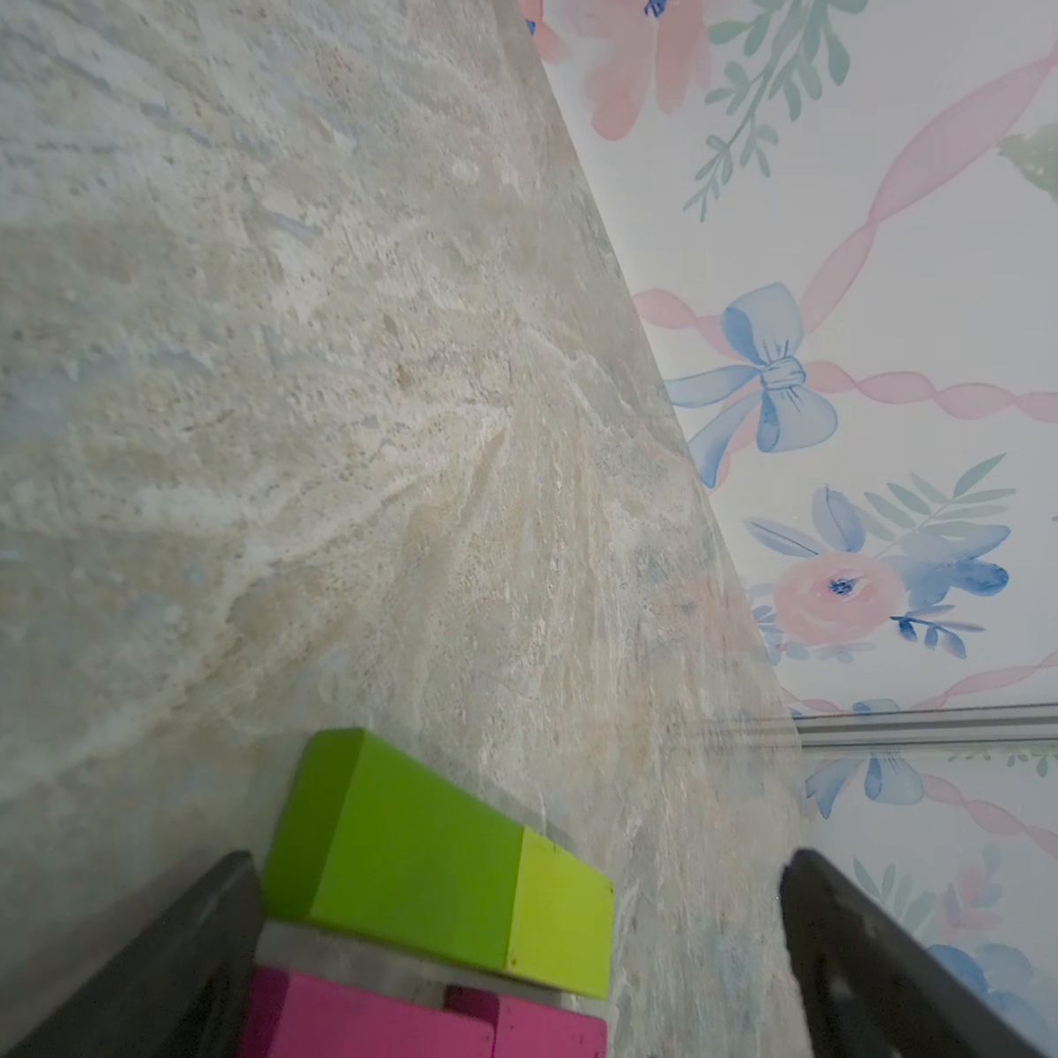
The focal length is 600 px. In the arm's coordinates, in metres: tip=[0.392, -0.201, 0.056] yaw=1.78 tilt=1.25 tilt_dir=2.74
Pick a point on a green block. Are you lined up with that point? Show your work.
Green block: at (438, 878)
Spot straight below the gripper: (390, 867)
Offset right in the image ~ 0.015 m
Offset up in the image ~ -0.003 m
Image right, in the arm's axes = (cos(yaw), sin(yaw)) = (cos(1.78), sin(1.78)) = (-0.208, 0.978)
Image up, in the arm's axes = (-sin(yaw), cos(yaw)) = (-0.978, -0.208)
Move = offset right * image right + offset up * image up = 0.015 * (-0.208, 0.978) + (-0.003) * (-0.978, -0.208) = (0.000, 0.015) m
Target = tip + move = (0.392, -0.201) + (0.000, 0.015) = (0.392, -0.186) m
Length of the move = sqrt(0.000**2 + 0.015**2) = 0.015 m
Lined up (within 0.02 m)? 0.015 < 0.02, so yes
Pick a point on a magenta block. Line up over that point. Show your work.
Magenta block: at (405, 1015)
Spot straight below the gripper: (390, 867)
Offset right in the image ~ 0.008 m
Offset up in the image ~ -0.022 m
Image right, in the arm's axes = (cos(yaw), sin(yaw)) = (cos(1.78), sin(1.78)) = (-0.208, 0.978)
Image up, in the arm's axes = (-sin(yaw), cos(yaw)) = (-0.978, -0.208)
Move = offset right * image right + offset up * image up = 0.008 * (-0.208, 0.978) + (-0.022) * (-0.978, -0.208) = (0.020, 0.012) m
Target = tip + move = (0.392, -0.201) + (0.020, 0.012) = (0.412, -0.189) m
Length of the move = sqrt(0.020**2 + 0.012**2) = 0.023 m
Lined up already (within 0.02 m)? 0.023 >= 0.02, so no
